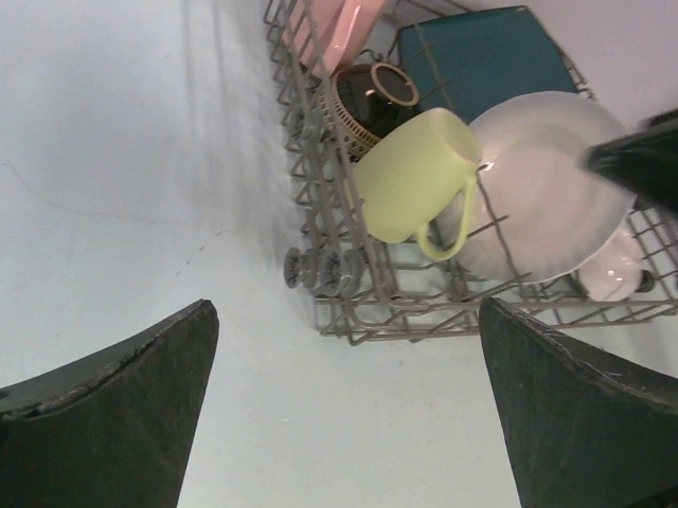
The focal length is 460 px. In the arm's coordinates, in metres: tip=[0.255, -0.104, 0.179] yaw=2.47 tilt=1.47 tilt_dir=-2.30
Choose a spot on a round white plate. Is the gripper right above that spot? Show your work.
Round white plate: pixel (565, 206)
Where the gripper would land: (210, 420)
Error right in the image ≈ 0.258 m
Error up in the image ≈ 0.187 m
Image right, in the arm's axes = (cos(yaw), sin(yaw)) = (cos(2.47), sin(2.47)) = (-0.783, 0.622)
Image up, in the arm's axes = (-sin(yaw), cos(yaw)) = (-0.622, -0.783)
Move = error right × image right + error up × image up = 0.258 × (-0.783, 0.622) + 0.187 × (-0.622, -0.783) = (-0.318, 0.014) m
New position = tip + move = (0.255, -0.104) + (-0.318, 0.014) = (-0.063, -0.090) m
Distance to move = √((-0.318)² + 0.014²) = 0.318 m
Lined up (within 0.02 m)? 0.318 ≥ 0.02, so no
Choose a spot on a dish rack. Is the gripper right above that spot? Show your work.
Dish rack: pixel (346, 274)
Where the gripper would land: (210, 420)
Error right in the image ≈ 0.045 m
Error up in the image ≈ 0.066 m
Image right, in the arm's axes = (cos(yaw), sin(yaw)) = (cos(2.47), sin(2.47)) = (-0.783, 0.622)
Image up, in the arm's axes = (-sin(yaw), cos(yaw)) = (-0.622, -0.783)
Move = error right × image right + error up × image up = 0.045 × (-0.783, 0.622) + 0.066 × (-0.622, -0.783) = (-0.076, -0.024) m
New position = tip + move = (0.255, -0.104) + (-0.076, -0.024) = (0.179, -0.128) m
Distance to move = √((-0.076)² + (-0.024)²) = 0.080 m
Lined up (within 0.02 m)? 0.080 ≥ 0.02, so no
